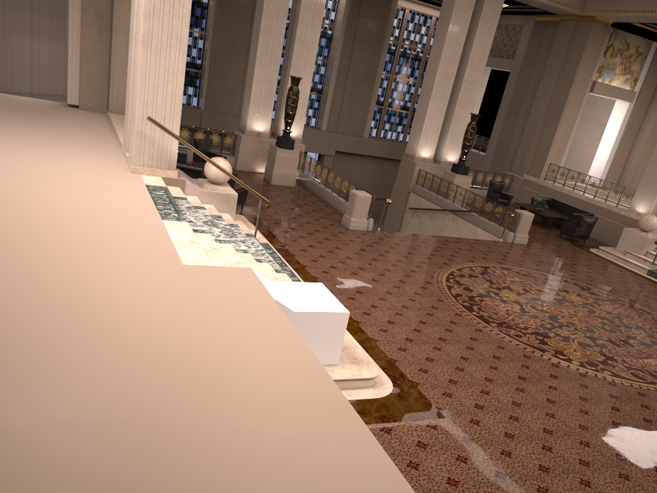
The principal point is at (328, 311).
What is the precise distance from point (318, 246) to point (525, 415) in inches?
224

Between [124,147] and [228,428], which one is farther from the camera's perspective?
[124,147]

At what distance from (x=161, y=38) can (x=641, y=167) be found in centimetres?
1980

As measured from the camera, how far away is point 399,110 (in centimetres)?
2566

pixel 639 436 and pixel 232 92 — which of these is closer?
pixel 639 436

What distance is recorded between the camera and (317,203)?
14.4 metres

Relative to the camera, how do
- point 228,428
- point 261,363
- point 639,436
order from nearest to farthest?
1. point 228,428
2. point 261,363
3. point 639,436

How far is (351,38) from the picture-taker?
2281 centimetres

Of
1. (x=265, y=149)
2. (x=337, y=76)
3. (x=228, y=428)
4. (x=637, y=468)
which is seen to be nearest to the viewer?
(x=228, y=428)

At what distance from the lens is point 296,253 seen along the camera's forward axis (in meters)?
10.4

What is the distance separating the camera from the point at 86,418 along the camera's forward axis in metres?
3.45

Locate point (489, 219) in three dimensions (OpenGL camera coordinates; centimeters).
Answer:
(441, 251, -1550)

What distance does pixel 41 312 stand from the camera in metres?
4.52

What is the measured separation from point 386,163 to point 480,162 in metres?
4.77

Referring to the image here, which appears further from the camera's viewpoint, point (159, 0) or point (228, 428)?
point (159, 0)

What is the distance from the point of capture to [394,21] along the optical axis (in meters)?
23.8

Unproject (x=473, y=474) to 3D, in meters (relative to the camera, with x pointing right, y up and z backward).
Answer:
(1.37, -1.54, -5.34)

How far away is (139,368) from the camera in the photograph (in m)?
4.06

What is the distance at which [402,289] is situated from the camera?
9.74m

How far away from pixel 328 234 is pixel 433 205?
6.73 meters

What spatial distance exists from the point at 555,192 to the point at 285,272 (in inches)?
540

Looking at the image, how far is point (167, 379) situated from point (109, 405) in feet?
1.60

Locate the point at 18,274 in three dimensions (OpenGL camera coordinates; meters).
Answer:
(-2.77, 0.33, -5.06)
